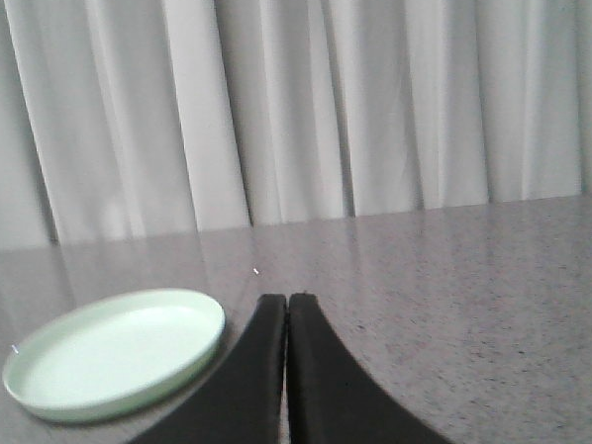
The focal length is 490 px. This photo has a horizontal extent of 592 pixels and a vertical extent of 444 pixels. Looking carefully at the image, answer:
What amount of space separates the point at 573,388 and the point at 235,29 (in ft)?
2.08

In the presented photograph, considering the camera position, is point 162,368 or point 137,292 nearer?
point 162,368

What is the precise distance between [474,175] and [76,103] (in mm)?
643

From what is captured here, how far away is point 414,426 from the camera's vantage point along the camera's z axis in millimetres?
67

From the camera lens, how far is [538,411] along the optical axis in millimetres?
313

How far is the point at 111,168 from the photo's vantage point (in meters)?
0.81

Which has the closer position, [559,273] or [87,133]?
[559,273]

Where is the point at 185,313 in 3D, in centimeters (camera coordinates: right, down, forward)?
(-11.4, 9.5, 50.4)

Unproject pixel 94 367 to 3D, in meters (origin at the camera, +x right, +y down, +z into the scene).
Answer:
(-0.176, 0.127, 0.432)

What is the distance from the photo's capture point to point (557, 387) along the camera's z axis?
13.10 inches

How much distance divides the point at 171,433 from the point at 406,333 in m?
0.38

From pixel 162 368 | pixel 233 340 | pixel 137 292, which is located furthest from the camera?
pixel 137 292

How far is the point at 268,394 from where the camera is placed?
0.07m

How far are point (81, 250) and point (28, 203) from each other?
5.32 inches

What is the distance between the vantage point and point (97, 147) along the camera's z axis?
802mm

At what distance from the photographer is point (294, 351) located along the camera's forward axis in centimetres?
9.2

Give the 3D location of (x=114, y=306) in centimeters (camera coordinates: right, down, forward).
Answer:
(-19.2, 8.9, 51.9)

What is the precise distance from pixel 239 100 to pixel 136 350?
441 millimetres

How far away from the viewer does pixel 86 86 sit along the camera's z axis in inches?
30.42

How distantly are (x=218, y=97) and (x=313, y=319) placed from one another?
2.255 ft

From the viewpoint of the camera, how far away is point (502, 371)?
356mm

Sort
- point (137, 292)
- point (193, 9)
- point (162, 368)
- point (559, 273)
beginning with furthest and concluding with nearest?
point (193, 9) → point (137, 292) → point (559, 273) → point (162, 368)
